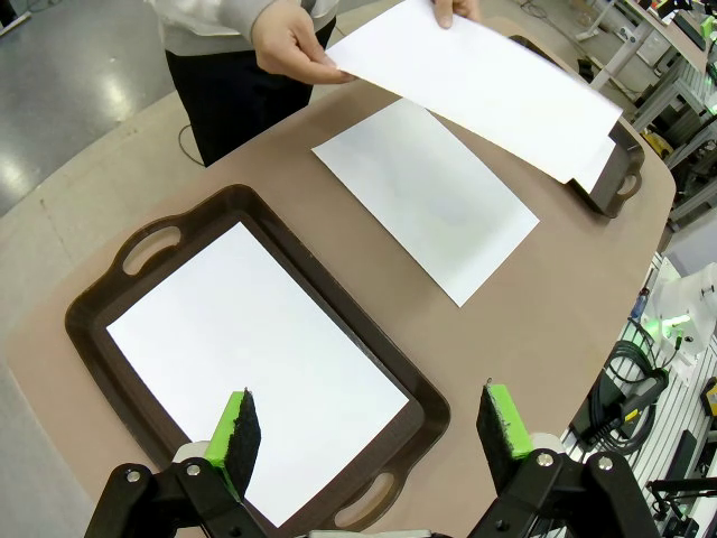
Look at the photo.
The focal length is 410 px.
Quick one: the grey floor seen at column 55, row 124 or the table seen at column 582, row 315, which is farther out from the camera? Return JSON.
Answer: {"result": "grey floor"}
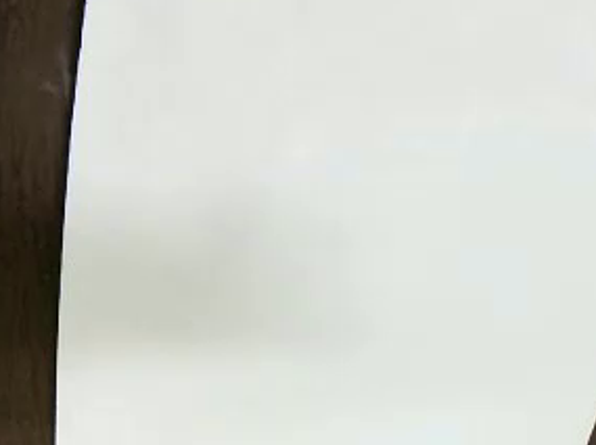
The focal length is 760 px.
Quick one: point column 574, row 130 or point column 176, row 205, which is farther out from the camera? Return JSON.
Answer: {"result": "point column 574, row 130"}
